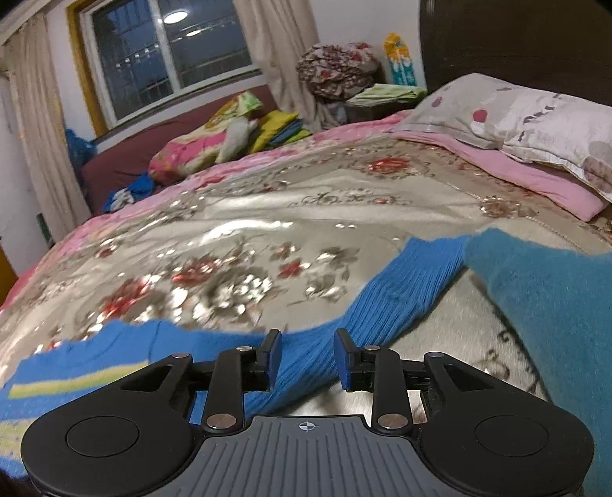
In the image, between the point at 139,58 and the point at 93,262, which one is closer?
the point at 93,262

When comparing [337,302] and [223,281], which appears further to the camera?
[223,281]

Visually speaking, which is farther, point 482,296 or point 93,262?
point 93,262

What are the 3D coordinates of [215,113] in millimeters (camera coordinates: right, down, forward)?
(-614, -930, 1784)

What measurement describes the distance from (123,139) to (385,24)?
1988mm

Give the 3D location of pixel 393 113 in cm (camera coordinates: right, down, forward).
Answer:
(41.6, -65.7, 126.2)

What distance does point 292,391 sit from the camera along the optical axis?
17.7 cm

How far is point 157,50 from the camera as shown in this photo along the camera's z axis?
5.685 feet

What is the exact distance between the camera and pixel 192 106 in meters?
1.857

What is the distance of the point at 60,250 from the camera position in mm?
869

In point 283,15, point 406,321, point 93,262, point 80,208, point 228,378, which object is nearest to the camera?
point 228,378

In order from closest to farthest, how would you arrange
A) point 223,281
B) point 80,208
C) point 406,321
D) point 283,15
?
1. point 406,321
2. point 223,281
3. point 283,15
4. point 80,208

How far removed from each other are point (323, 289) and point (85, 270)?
571 millimetres

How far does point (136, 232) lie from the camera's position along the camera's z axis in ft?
2.062

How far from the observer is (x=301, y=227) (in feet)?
1.429

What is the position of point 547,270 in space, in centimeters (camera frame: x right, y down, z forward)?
(15.2, 1.1, 13.7)

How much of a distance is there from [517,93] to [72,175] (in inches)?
102.12

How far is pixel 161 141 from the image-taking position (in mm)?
1775

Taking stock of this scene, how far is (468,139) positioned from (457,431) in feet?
2.108

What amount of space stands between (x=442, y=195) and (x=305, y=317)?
0.317m

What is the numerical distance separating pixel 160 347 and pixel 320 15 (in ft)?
7.692

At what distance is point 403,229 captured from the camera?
0.364 metres

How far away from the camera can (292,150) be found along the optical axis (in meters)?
0.972
